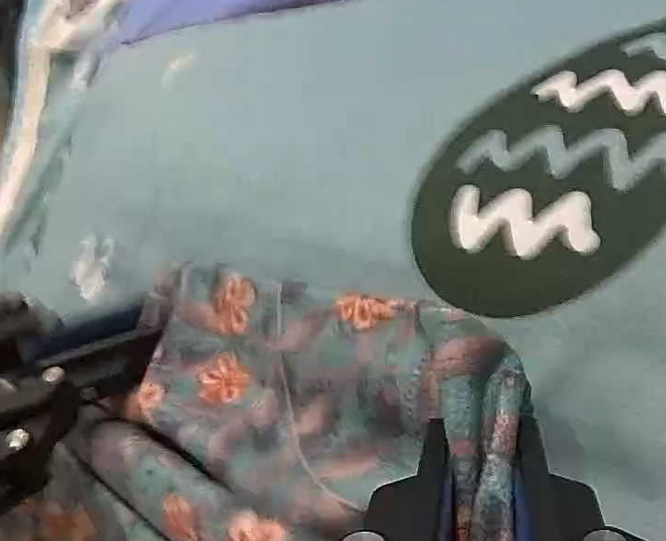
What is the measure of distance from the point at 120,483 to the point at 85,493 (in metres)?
0.03

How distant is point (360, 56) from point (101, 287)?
14.9 centimetres

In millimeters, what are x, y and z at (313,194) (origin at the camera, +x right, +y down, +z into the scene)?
(-7, -25, 186)

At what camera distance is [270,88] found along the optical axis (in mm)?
248

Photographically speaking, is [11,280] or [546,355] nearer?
[546,355]

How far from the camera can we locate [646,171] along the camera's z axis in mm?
125

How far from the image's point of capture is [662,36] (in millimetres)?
146

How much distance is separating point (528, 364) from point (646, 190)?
0.05 m

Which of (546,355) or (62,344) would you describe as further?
(62,344)

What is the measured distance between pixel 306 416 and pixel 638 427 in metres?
0.08

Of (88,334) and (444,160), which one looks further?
(88,334)

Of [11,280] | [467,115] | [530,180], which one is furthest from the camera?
[11,280]

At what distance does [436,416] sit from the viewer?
11.3cm

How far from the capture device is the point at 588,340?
11.4 centimetres

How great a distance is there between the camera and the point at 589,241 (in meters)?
0.12

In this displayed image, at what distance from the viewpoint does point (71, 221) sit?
313 mm

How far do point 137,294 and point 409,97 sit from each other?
5.01 inches

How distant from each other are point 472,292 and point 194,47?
30.4 cm

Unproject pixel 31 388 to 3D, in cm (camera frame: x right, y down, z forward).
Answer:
(-9.9, 3.5, 16.3)

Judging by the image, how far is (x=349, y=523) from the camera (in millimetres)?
115

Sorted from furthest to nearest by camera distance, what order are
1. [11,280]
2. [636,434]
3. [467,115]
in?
[11,280] > [467,115] > [636,434]

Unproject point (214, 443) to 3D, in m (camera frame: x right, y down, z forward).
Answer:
(-0.034, 0.046, 0.149)

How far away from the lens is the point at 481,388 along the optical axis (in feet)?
0.36
